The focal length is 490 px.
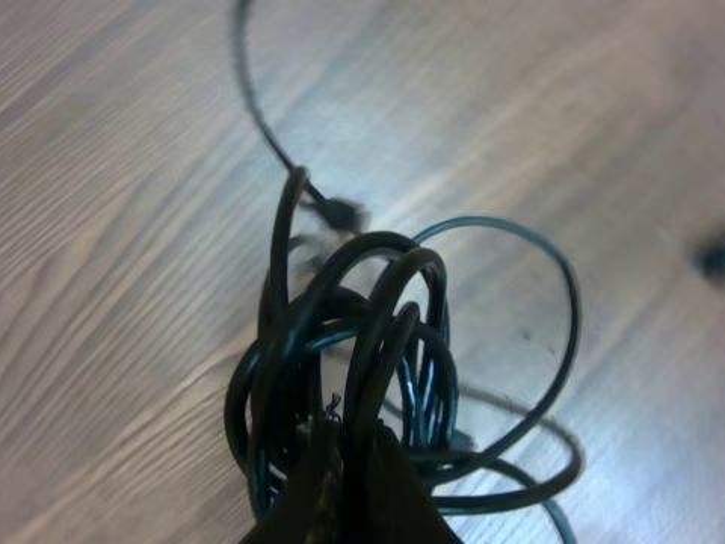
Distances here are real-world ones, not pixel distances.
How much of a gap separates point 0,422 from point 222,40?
0.29m

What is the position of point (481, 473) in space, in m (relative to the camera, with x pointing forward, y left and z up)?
(0.341, -0.083, -0.141)

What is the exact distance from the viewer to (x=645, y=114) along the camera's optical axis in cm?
34.5

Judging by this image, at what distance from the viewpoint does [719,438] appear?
351 millimetres

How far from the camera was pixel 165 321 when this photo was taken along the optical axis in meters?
0.33

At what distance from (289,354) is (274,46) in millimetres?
281

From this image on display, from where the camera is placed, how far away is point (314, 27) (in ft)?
1.08

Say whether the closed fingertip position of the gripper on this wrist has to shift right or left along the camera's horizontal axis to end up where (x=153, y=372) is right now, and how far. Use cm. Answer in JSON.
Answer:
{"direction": "left", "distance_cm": 13.8}

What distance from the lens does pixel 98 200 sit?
12.69 inches

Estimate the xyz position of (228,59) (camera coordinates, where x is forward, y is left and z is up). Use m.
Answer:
(0.327, 0.089, 0.142)

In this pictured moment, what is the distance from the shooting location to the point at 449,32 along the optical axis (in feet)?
1.10

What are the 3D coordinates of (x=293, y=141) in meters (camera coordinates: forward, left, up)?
(0.330, 0.046, 0.088)

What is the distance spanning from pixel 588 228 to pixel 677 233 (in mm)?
66

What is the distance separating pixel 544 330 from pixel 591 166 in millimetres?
119

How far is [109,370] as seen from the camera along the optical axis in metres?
0.32

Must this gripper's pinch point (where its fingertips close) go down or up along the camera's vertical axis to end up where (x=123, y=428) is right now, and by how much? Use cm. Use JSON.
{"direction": "down", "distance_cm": 7.0}

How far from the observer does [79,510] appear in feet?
1.06

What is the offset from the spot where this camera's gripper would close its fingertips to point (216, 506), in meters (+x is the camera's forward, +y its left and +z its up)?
(0.234, 0.097, -0.124)

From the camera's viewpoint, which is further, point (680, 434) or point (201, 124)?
point (680, 434)

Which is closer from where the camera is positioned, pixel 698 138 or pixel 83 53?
pixel 83 53

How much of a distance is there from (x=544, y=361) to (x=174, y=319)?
0.836ft

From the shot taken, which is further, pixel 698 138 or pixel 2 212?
pixel 698 138

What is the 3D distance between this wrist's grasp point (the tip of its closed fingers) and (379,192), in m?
0.26

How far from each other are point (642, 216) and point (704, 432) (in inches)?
6.40

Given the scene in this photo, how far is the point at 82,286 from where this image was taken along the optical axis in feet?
1.06
